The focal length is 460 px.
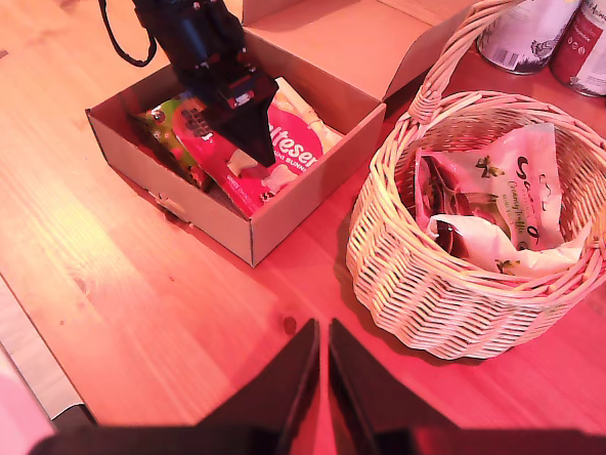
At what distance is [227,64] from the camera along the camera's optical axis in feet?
1.162

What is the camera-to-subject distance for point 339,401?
0.104m

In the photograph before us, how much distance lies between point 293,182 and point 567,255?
0.205 metres

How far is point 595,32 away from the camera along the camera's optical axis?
0.545 meters

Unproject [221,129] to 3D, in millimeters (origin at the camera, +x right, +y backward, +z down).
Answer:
(-64, -368, -77)

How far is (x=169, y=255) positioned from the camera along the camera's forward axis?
41.3cm

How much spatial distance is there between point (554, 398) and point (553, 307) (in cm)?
11.3

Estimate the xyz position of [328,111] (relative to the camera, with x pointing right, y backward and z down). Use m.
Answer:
(0.028, -0.510, -0.127)

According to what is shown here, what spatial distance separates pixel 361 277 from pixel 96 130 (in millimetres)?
279

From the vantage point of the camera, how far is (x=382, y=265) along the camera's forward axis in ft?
1.038

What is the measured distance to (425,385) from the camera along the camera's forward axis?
35.5 centimetres

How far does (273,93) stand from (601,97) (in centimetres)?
48.0

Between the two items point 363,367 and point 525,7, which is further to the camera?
point 525,7

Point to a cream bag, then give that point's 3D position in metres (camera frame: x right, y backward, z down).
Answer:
(499, 198), at (0.170, -0.398, -0.025)

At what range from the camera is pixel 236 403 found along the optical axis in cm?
8.6

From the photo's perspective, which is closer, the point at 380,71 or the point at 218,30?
the point at 218,30

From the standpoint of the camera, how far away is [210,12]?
341 mm

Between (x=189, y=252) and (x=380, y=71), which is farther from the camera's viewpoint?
(x=380, y=71)
